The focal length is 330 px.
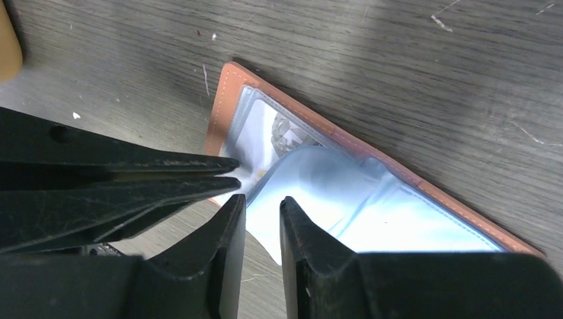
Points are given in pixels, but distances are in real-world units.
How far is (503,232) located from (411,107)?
0.064 metres

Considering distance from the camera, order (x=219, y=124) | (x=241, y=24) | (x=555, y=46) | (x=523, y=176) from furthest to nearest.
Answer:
(x=219, y=124) → (x=241, y=24) → (x=523, y=176) → (x=555, y=46)

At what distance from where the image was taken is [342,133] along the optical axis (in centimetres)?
14.4

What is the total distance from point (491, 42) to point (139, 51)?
0.167 metres

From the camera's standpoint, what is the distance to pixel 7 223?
0.108 m

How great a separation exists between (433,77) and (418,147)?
0.030 meters

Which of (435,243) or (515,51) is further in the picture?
(435,243)

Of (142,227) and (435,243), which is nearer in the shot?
(435,243)

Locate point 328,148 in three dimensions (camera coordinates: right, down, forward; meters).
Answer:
(0.020, -0.005, 0.145)

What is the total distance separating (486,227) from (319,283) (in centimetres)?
12.0

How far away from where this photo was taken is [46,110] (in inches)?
10.92

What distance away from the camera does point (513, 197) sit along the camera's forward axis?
12.8 centimetres

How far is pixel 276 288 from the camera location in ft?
0.820

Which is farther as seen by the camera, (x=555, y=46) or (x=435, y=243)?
(x=435, y=243)

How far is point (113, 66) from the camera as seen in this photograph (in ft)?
0.658

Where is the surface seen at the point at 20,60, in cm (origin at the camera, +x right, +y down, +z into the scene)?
(-19.8, -7.5, 23.9)

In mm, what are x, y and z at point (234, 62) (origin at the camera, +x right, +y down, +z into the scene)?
(-22, -45, 154)

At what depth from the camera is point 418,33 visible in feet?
0.372

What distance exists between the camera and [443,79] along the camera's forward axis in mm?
117

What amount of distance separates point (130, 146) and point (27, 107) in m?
0.230

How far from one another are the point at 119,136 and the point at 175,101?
8.1 cm

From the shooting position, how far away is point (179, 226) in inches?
10.76

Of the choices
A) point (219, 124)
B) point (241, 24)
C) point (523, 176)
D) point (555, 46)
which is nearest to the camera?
point (555, 46)
